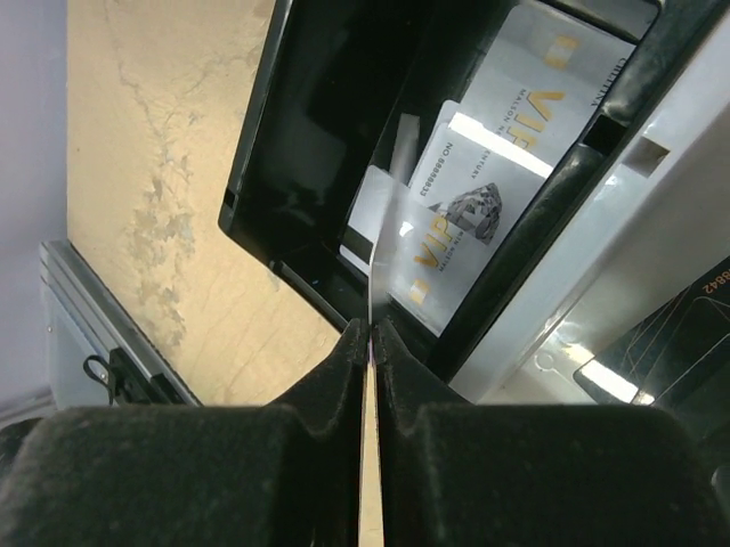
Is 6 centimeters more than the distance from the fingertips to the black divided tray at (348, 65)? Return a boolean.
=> False
